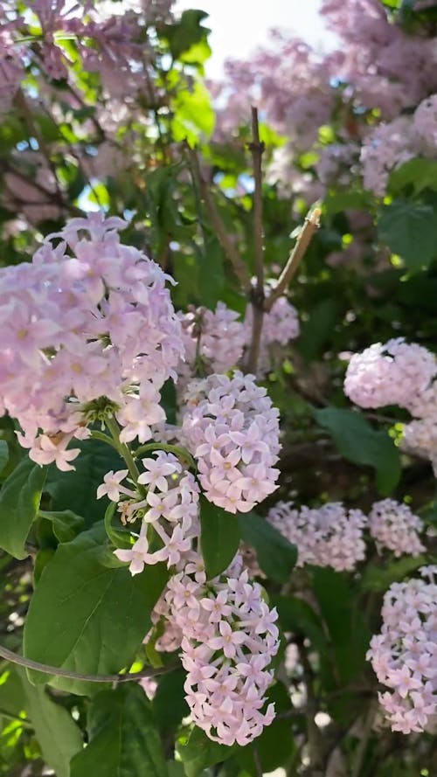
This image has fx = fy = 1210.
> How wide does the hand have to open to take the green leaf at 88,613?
About 5.5 cm.
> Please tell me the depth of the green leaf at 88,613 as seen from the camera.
About 51.2 cm.
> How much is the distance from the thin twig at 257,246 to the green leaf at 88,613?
About 21.8 cm.
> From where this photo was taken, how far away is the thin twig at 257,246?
About 62.8 cm.
